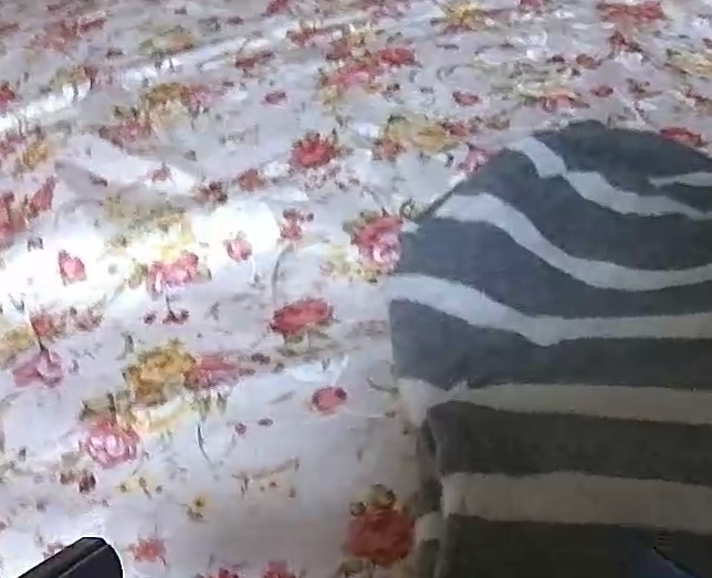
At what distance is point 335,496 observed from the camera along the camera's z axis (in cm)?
24.9

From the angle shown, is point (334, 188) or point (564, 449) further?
point (334, 188)

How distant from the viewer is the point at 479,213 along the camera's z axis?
0.30 metres

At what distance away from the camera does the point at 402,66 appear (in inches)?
17.24

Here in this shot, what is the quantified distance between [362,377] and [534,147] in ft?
0.39

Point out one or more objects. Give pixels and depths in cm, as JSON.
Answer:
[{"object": "floral sheet", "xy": [126, 241], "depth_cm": 35.1}]

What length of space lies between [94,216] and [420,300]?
0.17m

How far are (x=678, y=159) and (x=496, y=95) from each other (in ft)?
0.40

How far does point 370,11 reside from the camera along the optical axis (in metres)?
0.53

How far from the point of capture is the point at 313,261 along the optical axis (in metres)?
0.34

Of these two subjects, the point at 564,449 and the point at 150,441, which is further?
the point at 150,441

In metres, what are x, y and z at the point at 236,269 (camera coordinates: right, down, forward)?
(-0.051, -0.009, 0.348)

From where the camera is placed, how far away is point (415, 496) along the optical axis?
0.25m

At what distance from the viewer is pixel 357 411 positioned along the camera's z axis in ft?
0.90

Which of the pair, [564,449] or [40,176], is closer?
[564,449]

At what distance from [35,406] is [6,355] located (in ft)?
0.12

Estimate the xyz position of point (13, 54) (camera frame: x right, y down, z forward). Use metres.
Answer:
(-0.236, -0.165, 0.520)

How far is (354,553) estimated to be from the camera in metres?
0.23
